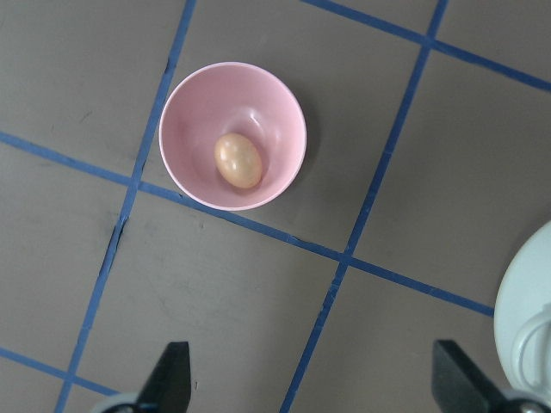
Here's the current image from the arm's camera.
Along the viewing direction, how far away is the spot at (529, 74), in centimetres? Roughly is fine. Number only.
40
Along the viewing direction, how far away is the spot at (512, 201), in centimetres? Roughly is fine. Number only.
41
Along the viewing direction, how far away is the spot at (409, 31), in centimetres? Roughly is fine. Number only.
40
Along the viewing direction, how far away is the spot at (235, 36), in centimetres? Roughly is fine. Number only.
41
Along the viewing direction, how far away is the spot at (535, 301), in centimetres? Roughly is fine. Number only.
35
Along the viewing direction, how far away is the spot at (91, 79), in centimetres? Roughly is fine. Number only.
41
